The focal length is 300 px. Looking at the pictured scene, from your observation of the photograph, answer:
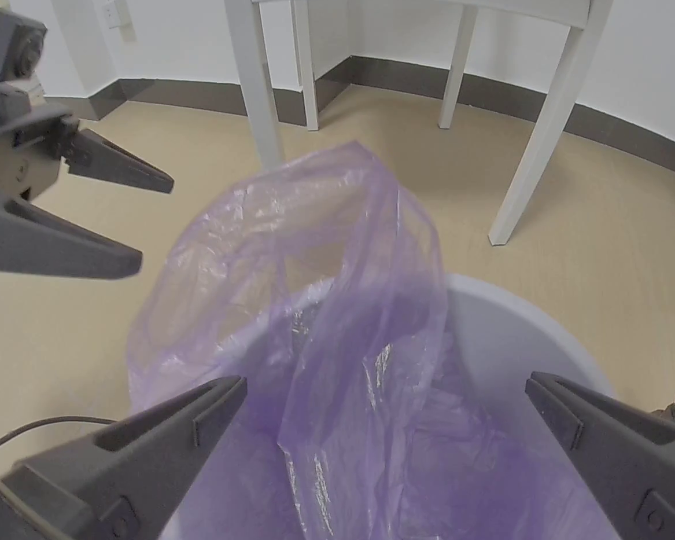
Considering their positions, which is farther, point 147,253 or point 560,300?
point 147,253

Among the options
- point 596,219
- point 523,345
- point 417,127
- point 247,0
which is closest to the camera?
point 523,345

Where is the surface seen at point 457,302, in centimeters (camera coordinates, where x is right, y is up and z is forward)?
(6.9, -2.0, 16.4)

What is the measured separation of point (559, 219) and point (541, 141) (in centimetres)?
26.7

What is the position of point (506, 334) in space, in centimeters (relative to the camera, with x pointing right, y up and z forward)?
(9.8, -4.0, 15.7)

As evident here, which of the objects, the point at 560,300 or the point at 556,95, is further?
the point at 560,300

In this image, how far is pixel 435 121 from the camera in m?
0.682

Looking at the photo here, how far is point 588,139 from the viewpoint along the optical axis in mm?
624

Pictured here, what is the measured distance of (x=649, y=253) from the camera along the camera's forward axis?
408 millimetres

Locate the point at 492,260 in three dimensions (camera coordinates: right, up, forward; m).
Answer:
(0.250, 0.011, 0.444)

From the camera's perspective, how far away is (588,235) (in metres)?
0.450

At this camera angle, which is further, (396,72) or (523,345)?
(396,72)

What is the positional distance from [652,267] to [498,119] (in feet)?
1.785

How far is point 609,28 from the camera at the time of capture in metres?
0.379

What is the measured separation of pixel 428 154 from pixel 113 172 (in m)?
0.594

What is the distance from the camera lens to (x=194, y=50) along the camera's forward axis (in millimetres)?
638

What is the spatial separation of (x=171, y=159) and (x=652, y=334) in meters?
1.054

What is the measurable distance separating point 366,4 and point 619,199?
0.823 metres

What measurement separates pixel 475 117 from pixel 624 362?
67.5cm

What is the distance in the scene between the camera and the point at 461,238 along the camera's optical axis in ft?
1.552

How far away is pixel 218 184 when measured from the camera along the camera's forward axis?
23.38 inches

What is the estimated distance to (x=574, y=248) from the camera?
0.438 metres

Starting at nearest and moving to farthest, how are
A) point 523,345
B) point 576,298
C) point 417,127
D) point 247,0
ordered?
point 523,345
point 247,0
point 576,298
point 417,127
